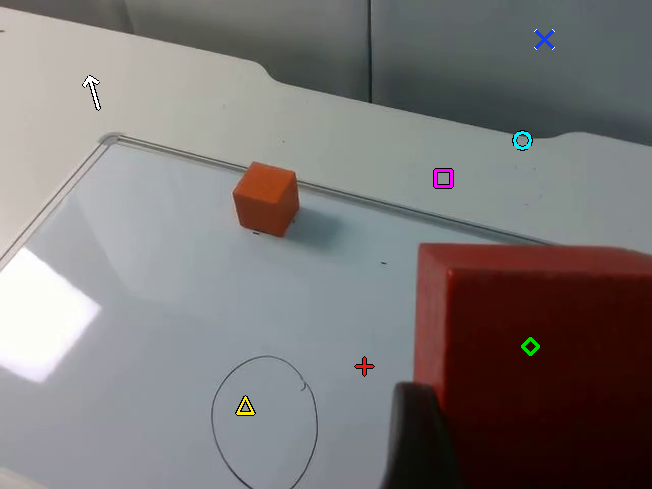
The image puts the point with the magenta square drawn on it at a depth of 0.69 m.
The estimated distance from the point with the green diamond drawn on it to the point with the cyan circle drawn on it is 0.68 m.
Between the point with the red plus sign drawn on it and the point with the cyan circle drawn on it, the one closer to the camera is the point with the red plus sign drawn on it.
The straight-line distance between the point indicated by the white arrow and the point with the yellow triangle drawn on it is 0.54 m.
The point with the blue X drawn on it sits 0.69 m from the camera.
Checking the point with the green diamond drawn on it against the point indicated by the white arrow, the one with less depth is the point with the green diamond drawn on it.
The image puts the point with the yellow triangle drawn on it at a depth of 0.53 m.
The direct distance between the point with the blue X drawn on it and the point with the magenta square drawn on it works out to 0.19 m.
